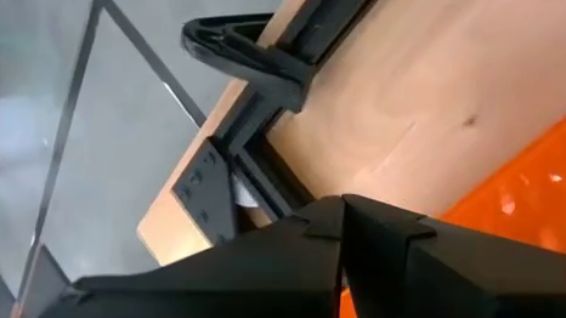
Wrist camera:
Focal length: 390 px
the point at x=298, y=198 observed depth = 22.0 cm.
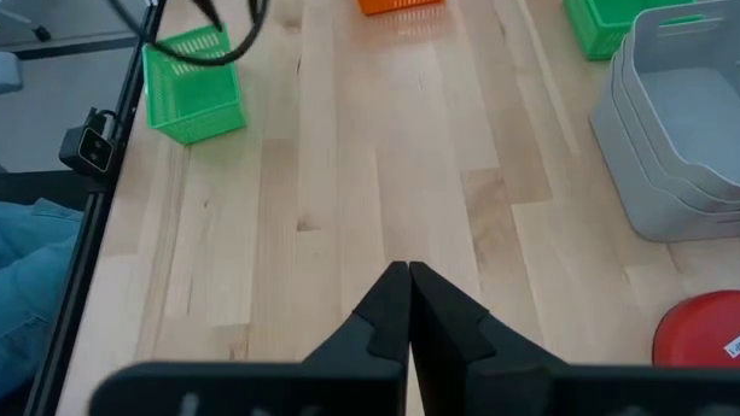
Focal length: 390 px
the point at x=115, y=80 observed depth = 56.5 cm.
